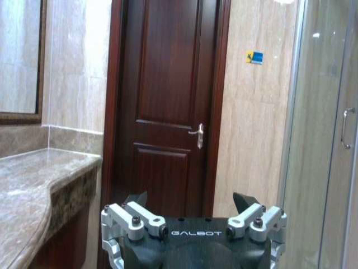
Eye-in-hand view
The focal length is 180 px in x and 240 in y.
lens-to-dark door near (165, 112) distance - 140.0 centimeters
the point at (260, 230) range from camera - 13.2 centimeters
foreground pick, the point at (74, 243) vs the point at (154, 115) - The point at (74, 243)
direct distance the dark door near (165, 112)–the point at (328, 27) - 113.4 centimeters
